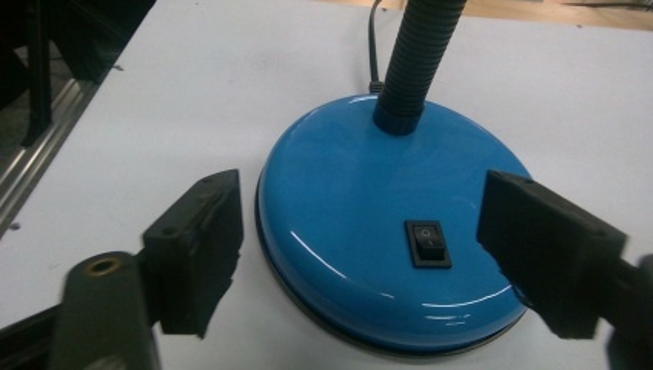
Operator: Is pixel (293,47) less than 62 cm out from the lens? (yes/no)
Robot: yes
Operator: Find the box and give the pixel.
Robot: not in view
Operator: Straight-line distance, the small black rocker switch seen at (427,244) to pixel (273,235)? Give it in centimetres.
Robot: 6.3
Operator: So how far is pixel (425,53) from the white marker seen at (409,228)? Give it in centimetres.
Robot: not found
